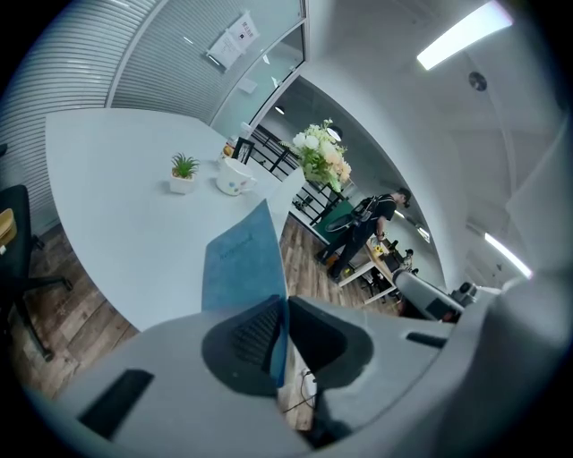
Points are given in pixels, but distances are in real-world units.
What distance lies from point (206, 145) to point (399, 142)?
9.657ft

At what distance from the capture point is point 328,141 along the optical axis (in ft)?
1.25

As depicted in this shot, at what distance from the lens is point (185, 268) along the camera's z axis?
0.18 meters

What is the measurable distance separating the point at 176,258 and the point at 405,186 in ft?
11.22

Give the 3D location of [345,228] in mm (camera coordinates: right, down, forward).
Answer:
(860, -5, 1840)

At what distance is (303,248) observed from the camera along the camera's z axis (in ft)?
6.80

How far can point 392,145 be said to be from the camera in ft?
5.89

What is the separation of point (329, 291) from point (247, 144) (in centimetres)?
192.5

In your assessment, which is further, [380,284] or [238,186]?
[380,284]

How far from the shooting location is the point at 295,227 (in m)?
2.37

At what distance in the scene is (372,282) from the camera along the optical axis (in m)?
2.80

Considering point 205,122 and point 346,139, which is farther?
point 346,139

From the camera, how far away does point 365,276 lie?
2934mm

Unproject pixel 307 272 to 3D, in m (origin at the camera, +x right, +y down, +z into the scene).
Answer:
(0.295, 0.574, 1.716)

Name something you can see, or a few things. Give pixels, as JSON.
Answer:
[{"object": "notebook", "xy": [239, 260]}]

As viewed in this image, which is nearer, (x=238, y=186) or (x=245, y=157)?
(x=238, y=186)

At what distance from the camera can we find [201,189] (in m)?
0.33

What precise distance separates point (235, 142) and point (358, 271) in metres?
2.28
